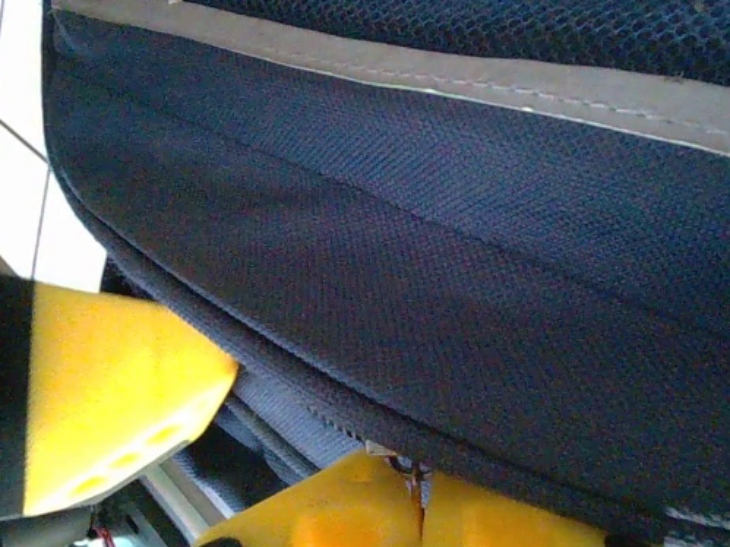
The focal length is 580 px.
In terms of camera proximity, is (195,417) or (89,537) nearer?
(195,417)

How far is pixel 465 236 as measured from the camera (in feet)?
0.310

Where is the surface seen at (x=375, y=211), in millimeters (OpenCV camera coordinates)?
(2, -11, 103)

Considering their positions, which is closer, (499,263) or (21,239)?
(499,263)

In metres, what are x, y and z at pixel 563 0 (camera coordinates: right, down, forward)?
(0.029, -0.039, 0.080)

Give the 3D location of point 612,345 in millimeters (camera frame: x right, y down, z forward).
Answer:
(35, 10, 80)

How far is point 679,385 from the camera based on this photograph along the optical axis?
0.074 metres

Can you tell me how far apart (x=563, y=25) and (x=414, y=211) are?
0.037 meters

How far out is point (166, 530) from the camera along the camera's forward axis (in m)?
0.346

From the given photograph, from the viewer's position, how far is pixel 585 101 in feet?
0.249

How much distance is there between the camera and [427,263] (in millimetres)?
93

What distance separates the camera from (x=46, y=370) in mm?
149

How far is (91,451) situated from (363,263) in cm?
9.0

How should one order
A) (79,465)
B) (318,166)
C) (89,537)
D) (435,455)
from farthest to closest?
(89,537) > (79,465) > (318,166) > (435,455)

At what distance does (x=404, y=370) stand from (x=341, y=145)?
0.158 ft

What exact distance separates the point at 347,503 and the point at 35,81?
42.8 cm

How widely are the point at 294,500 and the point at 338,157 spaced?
0.204 feet

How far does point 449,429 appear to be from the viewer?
0.071 metres

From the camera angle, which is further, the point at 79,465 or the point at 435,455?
the point at 79,465

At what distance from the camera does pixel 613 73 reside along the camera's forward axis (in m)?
0.074

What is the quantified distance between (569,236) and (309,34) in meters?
0.062

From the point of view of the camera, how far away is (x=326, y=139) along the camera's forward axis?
0.111 meters

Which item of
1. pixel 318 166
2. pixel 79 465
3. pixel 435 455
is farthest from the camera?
pixel 79 465
